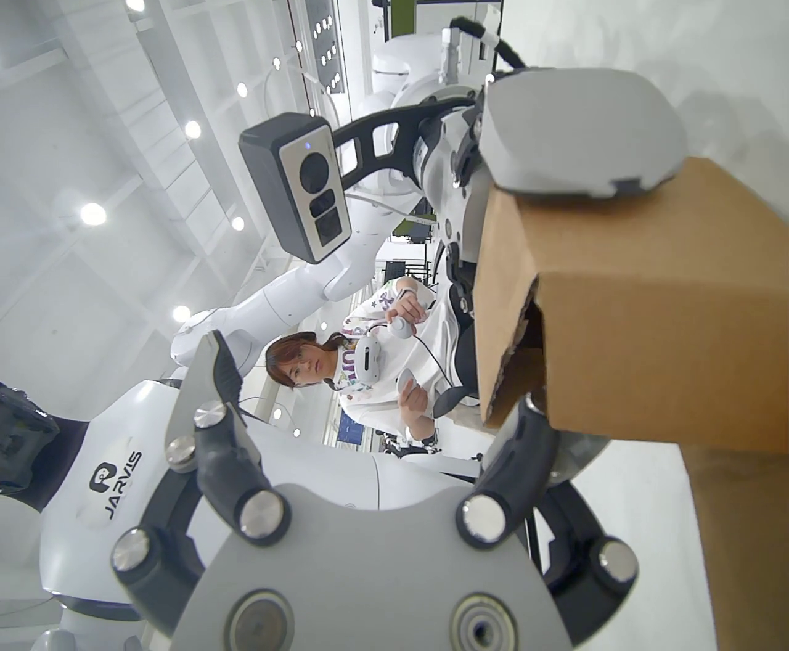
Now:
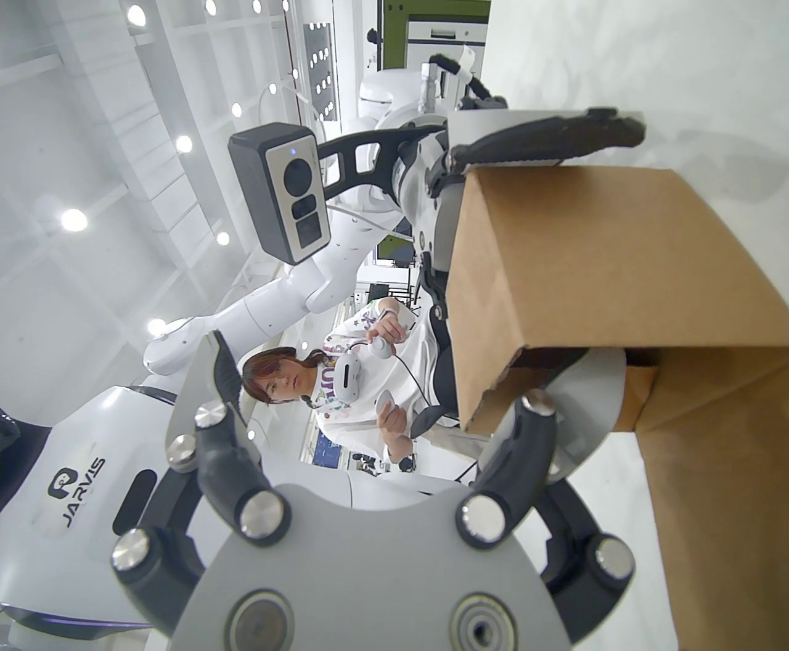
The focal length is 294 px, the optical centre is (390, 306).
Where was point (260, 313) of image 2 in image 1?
[279, 302]
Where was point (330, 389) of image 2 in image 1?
[352, 372]
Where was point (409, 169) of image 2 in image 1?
[432, 152]
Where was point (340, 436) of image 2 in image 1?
[363, 416]
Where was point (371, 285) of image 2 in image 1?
[387, 263]
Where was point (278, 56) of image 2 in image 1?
[281, 29]
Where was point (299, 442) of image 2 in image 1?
[323, 419]
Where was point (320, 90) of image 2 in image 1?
[326, 62]
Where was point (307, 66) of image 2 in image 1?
[311, 37]
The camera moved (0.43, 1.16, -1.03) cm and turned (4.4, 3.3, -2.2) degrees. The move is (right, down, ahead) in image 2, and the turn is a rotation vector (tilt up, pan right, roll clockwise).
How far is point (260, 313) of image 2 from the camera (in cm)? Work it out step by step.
Same point in image 1: (279, 302)
Lens distortion: small
Corrected for the turn = (279, 302) rotated by (-4.4, -3.3, 2.2) degrees = (259, 320)
Disparity in y = 320 - 313 = 7 px, too small to triangulate
Depth: about 49.1 cm
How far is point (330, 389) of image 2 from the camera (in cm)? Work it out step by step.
Same point in image 1: (352, 372)
Lens distortion: small
Corrected for the turn = (352, 372) rotated by (-4.4, -3.3, 2.2) degrees = (331, 395)
Disparity in y = 395 - 389 = 6 px, too small to triangulate
Depth: about 96.9 cm
